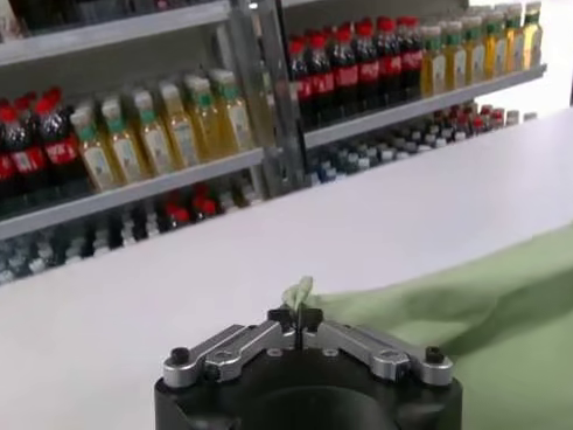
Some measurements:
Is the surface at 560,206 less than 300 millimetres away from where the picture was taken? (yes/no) No
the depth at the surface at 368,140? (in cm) 136.0 centimetres
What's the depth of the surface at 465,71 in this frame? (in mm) 1187 millimetres
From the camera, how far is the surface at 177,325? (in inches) 12.4 inches
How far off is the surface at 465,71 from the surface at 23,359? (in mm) 1285 millimetres
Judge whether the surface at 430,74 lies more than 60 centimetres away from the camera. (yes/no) Yes
